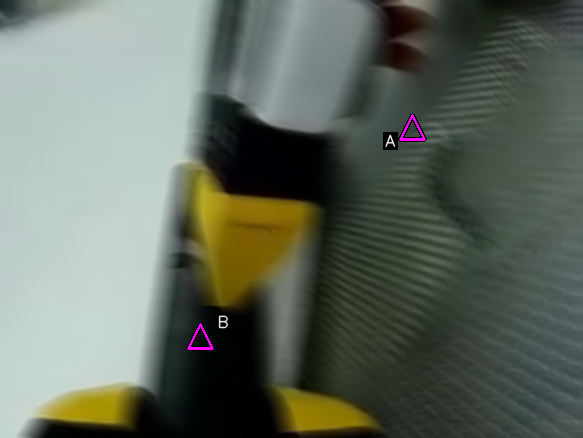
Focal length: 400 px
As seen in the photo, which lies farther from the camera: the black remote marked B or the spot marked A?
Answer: the spot marked A
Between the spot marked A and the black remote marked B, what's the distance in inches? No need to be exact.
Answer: 5 in
